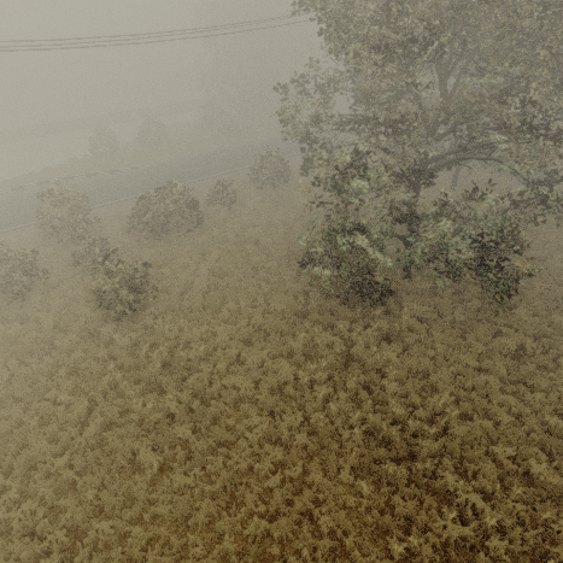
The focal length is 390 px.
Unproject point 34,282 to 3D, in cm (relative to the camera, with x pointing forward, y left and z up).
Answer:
(1873, 1282, -6)

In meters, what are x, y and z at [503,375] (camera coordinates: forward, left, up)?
(13.82, -7.28, -3.10)

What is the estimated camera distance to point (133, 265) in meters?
15.9

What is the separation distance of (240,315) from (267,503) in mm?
7540

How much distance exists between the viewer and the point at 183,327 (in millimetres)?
16027

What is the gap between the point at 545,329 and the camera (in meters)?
15.4

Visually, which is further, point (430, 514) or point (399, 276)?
point (399, 276)

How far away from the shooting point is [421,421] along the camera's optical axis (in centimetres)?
1260

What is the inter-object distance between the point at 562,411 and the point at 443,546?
568cm

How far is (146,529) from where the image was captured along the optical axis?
9.84 m

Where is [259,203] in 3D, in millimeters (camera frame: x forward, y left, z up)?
(26760, 1629, 5513)

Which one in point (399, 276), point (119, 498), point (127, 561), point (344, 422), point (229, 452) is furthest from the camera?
point (399, 276)

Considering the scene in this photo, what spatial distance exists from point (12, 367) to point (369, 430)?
13.2m

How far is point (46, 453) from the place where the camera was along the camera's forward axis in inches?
445

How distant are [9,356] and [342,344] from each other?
13314 millimetres

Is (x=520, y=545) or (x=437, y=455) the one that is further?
(x=437, y=455)

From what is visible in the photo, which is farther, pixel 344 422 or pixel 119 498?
pixel 344 422

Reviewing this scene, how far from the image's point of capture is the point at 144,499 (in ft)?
33.2

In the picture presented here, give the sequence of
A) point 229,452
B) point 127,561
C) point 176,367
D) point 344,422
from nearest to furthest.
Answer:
1. point 127,561
2. point 229,452
3. point 344,422
4. point 176,367

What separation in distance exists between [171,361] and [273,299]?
18.6ft
